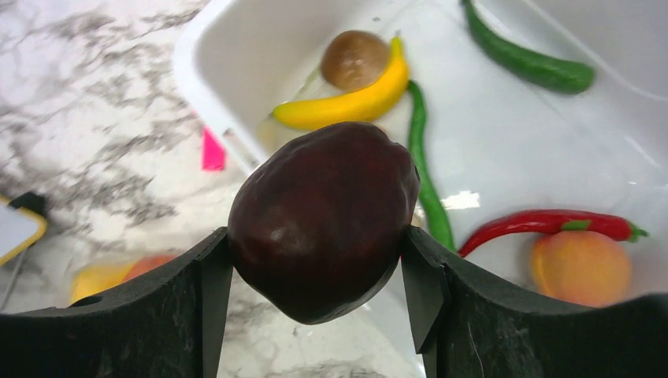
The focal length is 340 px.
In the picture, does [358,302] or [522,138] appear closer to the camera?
[358,302]

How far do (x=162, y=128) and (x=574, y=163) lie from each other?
0.473 metres

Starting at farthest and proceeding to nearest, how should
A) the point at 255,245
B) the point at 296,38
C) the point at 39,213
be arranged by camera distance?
the point at 39,213 → the point at 296,38 → the point at 255,245

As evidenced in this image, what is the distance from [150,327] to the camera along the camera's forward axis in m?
0.074

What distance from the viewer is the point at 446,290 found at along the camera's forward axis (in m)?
0.091

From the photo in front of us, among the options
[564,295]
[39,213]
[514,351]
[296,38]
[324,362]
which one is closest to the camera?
[514,351]

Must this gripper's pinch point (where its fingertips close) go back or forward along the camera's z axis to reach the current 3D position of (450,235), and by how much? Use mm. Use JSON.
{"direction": "forward", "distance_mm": 195}

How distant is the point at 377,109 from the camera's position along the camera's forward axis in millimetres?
359

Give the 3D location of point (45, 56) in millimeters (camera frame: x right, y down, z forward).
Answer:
(-400, -185, 463)

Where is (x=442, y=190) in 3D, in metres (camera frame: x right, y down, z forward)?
(0.114, 0.000, 0.368)

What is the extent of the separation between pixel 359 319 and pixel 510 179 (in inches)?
8.64

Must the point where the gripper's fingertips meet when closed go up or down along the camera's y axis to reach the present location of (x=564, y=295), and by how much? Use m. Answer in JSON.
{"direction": "down", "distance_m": 0.071}

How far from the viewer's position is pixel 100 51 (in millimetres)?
450

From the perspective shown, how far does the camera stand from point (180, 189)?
1.367 ft

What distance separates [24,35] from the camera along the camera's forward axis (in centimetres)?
47.1

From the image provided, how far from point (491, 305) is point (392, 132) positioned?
32.6 cm

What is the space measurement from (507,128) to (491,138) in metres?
0.019

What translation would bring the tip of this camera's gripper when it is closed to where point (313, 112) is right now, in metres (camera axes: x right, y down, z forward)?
(-0.017, -0.103, 0.215)

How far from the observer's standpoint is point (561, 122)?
353 mm

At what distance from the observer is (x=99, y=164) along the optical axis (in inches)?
17.21

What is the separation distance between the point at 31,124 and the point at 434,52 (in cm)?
53.4

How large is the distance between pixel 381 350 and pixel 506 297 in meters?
0.331

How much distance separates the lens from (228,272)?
0.437ft

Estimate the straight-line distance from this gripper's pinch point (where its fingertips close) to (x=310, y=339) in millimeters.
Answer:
274

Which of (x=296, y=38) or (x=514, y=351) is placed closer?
(x=514, y=351)

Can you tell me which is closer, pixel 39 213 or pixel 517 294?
pixel 517 294

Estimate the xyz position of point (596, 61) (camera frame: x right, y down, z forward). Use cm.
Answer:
(24.9, -12.4, 32.3)
